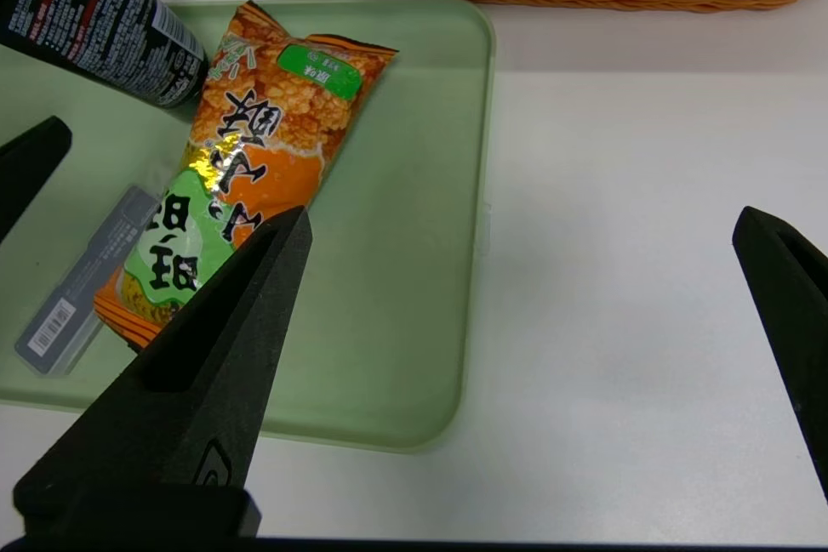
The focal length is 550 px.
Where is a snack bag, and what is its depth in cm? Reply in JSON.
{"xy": [288, 85], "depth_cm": 29.1}
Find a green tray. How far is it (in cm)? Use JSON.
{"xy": [371, 366], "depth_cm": 31.0}
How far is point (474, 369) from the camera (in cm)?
30.3
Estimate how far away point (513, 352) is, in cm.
30.1
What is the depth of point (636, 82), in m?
0.324
